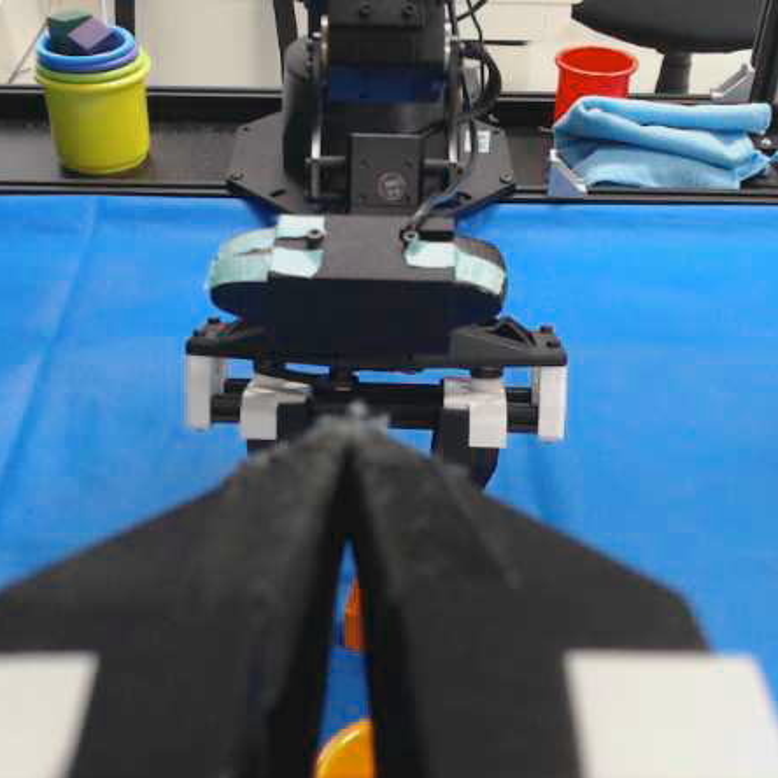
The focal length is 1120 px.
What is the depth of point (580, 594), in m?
0.07
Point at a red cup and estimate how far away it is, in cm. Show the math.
Location: (596, 74)
Opposite edges: (557, 81), (629, 84)
Size in the image = √((629 - 557)² + (84 - 81)²) = 72 px
Physical size ≈ 6.2 cm
Distance = focal length · physical size / size in the image = 1120 · 6.2 / 72 = 96.4 cm
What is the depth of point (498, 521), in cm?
8.6
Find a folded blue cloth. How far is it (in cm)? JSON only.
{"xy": [666, 142], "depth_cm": 89.1}
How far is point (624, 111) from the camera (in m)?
0.90
